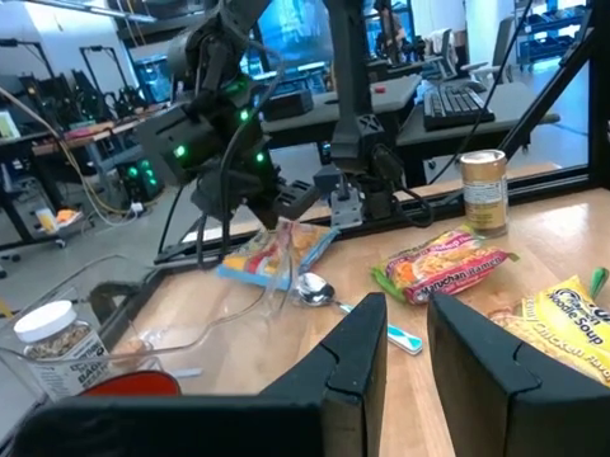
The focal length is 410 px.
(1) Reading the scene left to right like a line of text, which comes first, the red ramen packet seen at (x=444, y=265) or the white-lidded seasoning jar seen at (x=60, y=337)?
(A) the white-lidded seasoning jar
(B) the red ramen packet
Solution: (A)
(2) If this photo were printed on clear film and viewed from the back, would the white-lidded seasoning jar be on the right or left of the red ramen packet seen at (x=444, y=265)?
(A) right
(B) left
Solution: (A)
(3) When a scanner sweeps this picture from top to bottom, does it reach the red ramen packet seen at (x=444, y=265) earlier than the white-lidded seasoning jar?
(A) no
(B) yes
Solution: (B)
